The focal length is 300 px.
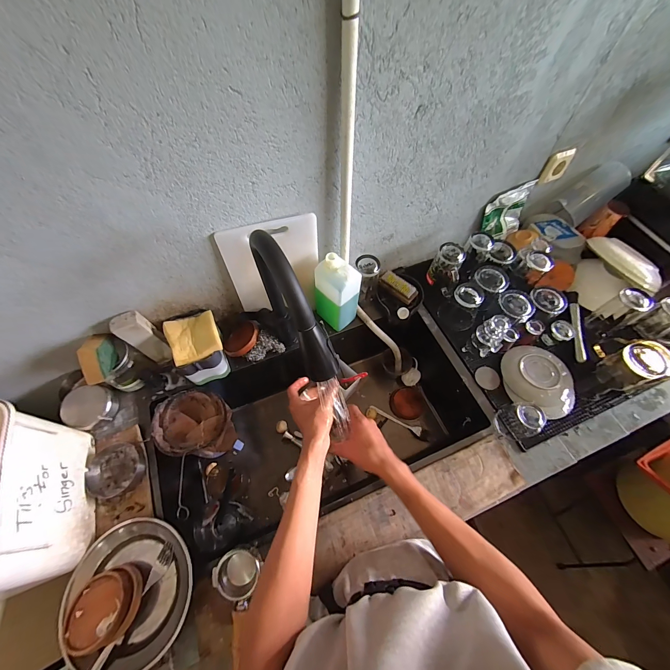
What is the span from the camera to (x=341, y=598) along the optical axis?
0.442 metres

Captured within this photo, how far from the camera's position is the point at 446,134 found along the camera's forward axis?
57.4 cm

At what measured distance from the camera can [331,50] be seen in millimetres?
391

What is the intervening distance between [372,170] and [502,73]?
0.860 feet

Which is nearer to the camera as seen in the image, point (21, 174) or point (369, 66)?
point (21, 174)

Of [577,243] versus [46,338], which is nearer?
[46,338]

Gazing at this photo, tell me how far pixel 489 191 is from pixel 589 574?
1702 millimetres

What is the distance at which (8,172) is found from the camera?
362 millimetres

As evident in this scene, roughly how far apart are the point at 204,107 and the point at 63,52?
135mm

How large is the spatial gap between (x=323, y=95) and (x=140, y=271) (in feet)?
1.391

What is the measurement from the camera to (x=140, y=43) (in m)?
0.320

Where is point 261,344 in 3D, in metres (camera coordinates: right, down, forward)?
(-0.177, 0.022, 0.725)

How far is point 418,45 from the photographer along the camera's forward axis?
42.8cm

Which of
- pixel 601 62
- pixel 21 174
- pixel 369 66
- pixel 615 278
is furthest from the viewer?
pixel 615 278

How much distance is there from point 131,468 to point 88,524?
10.5cm

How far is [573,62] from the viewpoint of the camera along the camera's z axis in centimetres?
55.4

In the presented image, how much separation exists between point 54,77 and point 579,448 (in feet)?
3.448

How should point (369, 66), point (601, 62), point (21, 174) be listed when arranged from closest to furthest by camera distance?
point (21, 174)
point (369, 66)
point (601, 62)

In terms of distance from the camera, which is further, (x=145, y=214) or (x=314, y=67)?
(x=145, y=214)

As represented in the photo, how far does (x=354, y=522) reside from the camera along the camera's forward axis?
1.884ft

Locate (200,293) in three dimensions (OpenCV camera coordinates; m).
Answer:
(-0.295, -0.091, 0.655)

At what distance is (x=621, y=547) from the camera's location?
51.48 inches

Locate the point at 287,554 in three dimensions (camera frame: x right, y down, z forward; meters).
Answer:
(-0.066, 0.305, 0.415)
